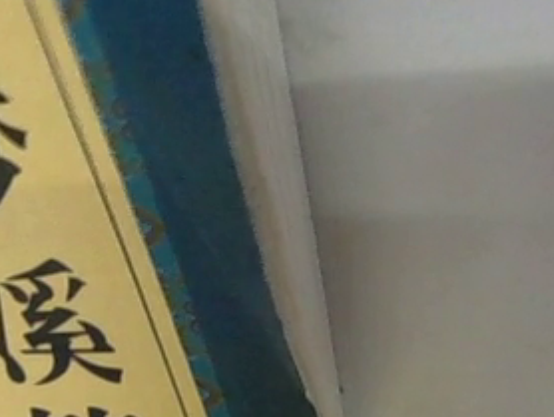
Q1. Report the depth value at point (x=433, y=148). (Unit: cm) Leave out the unit.
A1. 8.0

Q2. How far does point (x=34, y=206) lie from the point of view of this shot in cm? Leave out the unit.
A2. 7.2

Q3. How far from the camera would you say point (x=381, y=192) is in cm? Leave out the unit.
A3. 8.3

Q4. From where this photo was taken, how far away is point (x=108, y=270) in cm? Leave out the unit.
A4. 7.3

Q5. Point (x=535, y=242): less than 3 cm from camera?
A5. No

